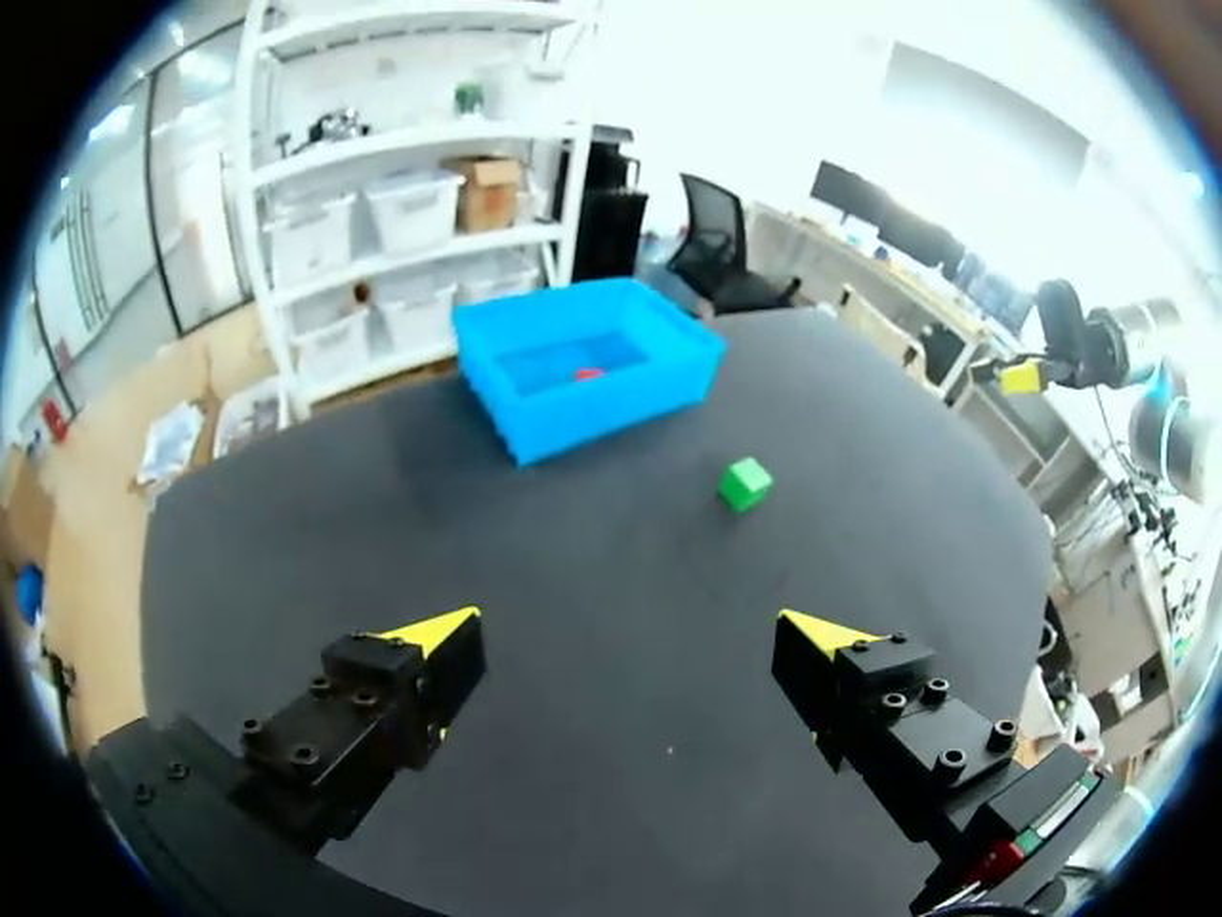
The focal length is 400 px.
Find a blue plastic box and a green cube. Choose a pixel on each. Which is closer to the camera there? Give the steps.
Blue plastic box: at (569, 363), depth ≈ 43.2 cm
Green cube: at (745, 482), depth ≈ 32.5 cm
Comparison: 32.5 < 43.2
Closer: green cube
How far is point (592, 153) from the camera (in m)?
1.356
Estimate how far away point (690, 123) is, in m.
1.611
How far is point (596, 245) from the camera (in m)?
1.558
